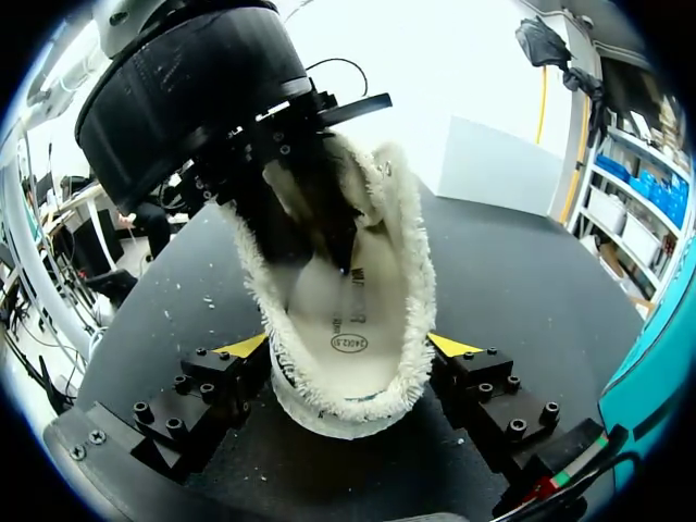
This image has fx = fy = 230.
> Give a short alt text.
Robot arm reaching into a fleece-trimmed shoe
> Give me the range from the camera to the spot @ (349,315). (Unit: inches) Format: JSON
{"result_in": 4.6}
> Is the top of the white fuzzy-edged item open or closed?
Open
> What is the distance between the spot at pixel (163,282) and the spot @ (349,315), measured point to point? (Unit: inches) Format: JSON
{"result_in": 6.7}
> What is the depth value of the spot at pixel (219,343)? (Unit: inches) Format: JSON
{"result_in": 4.7}
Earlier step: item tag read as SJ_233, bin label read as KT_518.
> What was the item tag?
SJ_233
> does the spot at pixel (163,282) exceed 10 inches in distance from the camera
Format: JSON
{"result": false}
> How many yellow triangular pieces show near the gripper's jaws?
Two
